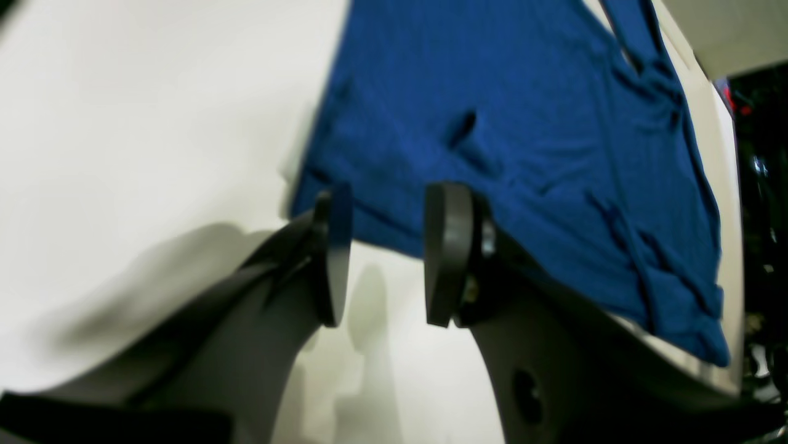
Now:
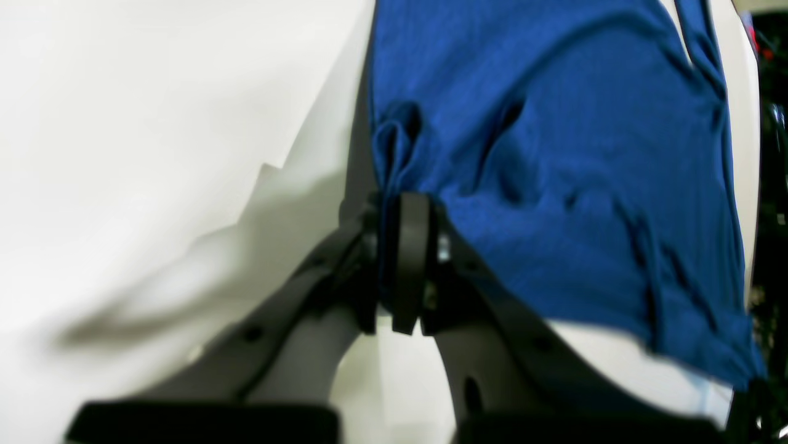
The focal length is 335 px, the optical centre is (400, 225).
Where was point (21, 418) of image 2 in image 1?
out of view
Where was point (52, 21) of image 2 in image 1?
[40, 313]
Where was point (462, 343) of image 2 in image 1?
on the gripper
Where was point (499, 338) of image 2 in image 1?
on the gripper
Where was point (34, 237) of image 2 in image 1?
out of view
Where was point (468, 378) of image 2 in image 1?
on the gripper
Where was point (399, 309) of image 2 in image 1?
on the gripper
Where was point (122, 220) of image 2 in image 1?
out of view
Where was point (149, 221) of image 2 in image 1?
out of view
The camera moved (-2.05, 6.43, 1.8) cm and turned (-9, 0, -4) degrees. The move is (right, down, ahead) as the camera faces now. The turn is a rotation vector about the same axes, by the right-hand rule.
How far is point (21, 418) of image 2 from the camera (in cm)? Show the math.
In image 1: out of view, so can't triangulate
Depth ≈ 10.3 cm
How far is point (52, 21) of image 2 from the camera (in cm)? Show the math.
In image 1: (40, 313)
Lens distortion: too large to triangulate
Depth ≈ 9.7 cm
